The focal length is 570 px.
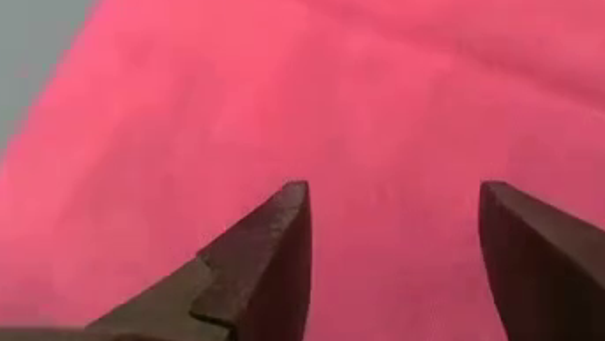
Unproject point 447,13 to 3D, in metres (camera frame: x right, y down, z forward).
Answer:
(0.042, -0.045, 0.159)

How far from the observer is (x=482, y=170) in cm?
14.3

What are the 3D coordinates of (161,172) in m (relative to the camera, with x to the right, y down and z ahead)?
(-0.037, 0.000, 0.153)

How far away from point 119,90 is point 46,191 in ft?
0.107

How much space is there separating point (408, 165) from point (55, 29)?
0.112 m

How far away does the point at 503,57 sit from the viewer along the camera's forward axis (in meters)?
0.153

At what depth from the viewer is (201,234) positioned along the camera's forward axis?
0.480ft

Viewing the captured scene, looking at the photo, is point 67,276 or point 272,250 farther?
point 67,276

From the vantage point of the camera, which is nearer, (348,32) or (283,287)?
(283,287)

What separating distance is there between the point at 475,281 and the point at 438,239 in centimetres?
1.3

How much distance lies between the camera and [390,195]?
14.4cm

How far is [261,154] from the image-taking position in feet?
0.497

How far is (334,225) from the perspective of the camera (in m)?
0.143

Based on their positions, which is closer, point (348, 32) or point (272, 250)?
point (272, 250)

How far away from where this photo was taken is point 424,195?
14.3 centimetres

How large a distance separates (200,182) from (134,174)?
0.71 inches

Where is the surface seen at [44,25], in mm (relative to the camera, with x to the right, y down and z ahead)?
(-77, -44, 173)

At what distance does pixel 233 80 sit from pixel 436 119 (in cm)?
5.7

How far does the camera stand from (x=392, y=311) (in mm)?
135

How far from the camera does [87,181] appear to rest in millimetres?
155

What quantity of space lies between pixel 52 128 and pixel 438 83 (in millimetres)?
107
